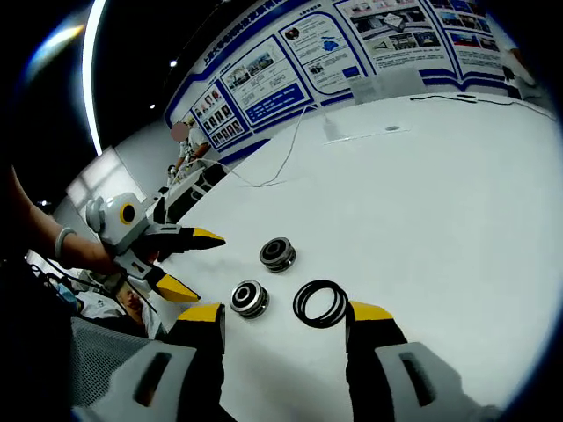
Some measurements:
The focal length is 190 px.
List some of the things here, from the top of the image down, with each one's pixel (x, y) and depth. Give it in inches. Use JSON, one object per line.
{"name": "blue white wall poster", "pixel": [264, 83], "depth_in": 79.2}
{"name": "blue white wall poster", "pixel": [217, 120], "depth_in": 111.4}
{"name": "metal bearing", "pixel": [278, 254], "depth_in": 8.3}
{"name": "metal bearing", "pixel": [249, 299], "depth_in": 6.8}
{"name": "black cable", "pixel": [336, 313], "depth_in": 5.5}

